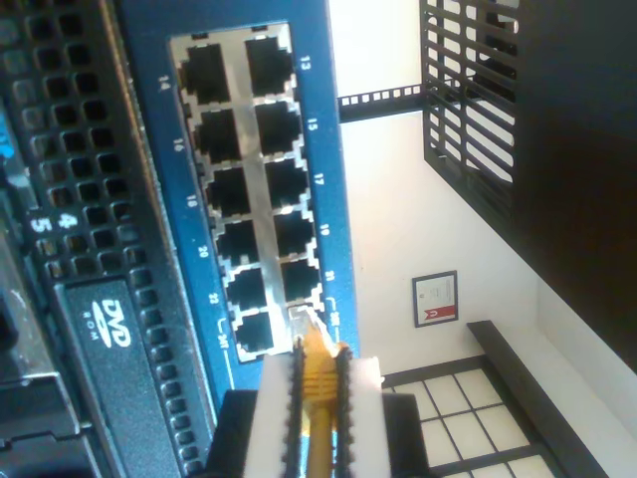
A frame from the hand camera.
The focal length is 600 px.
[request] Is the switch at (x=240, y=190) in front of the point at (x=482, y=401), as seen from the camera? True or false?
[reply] true
